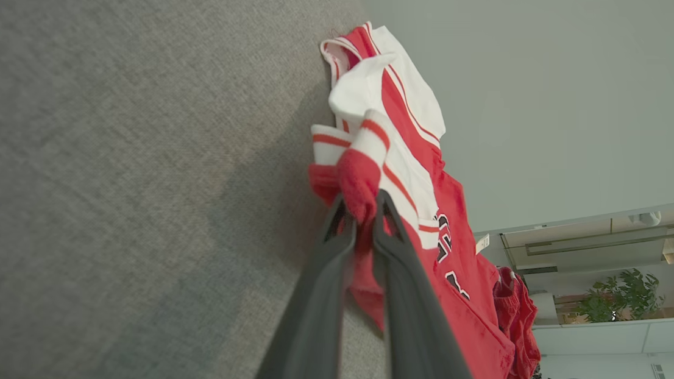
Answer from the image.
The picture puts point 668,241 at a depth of 3084 mm.
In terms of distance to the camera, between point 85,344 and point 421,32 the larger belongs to point 421,32.
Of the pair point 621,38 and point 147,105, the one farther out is point 621,38.
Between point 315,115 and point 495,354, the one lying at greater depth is point 495,354.
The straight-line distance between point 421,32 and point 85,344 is 671 mm.
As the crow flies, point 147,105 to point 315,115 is 83 mm.
